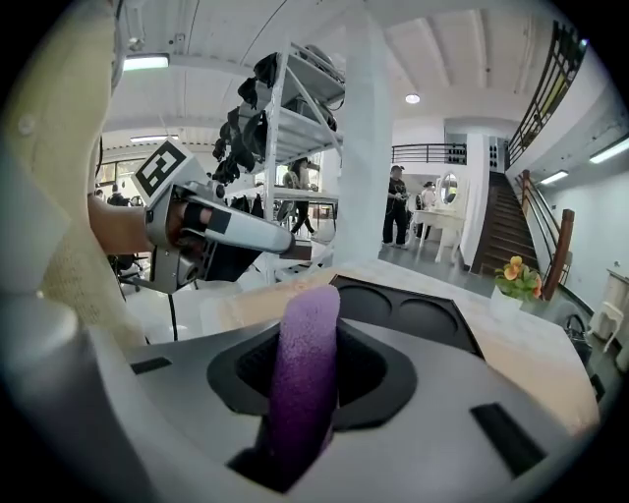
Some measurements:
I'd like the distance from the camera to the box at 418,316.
The depth is 15.5 cm.
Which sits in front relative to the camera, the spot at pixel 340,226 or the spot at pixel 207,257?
I'd say the spot at pixel 207,257.
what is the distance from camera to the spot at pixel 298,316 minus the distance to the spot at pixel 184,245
Looks like -4.8 cm.
